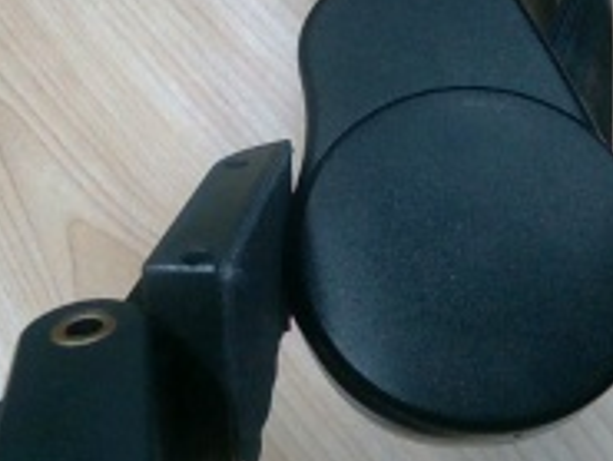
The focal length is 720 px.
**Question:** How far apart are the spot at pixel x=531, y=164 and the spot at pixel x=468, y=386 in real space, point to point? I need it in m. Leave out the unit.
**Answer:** 0.029

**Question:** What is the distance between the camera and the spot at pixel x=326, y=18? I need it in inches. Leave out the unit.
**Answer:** 4.8

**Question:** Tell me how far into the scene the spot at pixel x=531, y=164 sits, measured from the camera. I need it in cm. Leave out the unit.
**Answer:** 9.0

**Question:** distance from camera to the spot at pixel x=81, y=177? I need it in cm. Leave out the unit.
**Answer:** 23.5

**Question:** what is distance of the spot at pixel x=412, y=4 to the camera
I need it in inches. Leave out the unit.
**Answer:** 4.7

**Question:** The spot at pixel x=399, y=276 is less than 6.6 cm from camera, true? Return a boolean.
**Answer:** False

